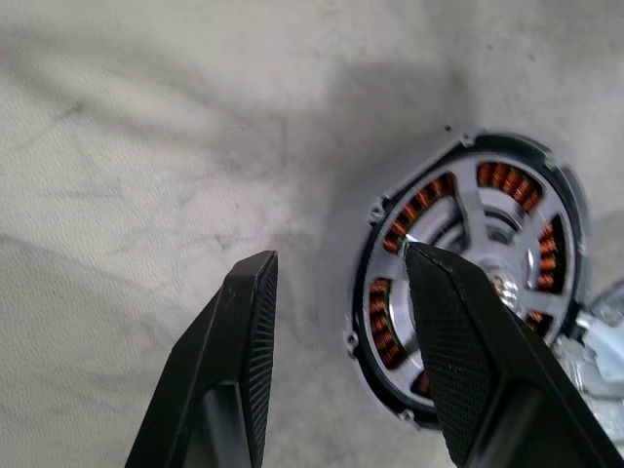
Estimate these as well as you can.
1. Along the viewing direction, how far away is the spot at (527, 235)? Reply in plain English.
12.6 cm.
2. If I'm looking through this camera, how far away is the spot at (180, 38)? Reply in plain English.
It's 10.2 cm away.
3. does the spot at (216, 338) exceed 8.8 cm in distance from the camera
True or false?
false
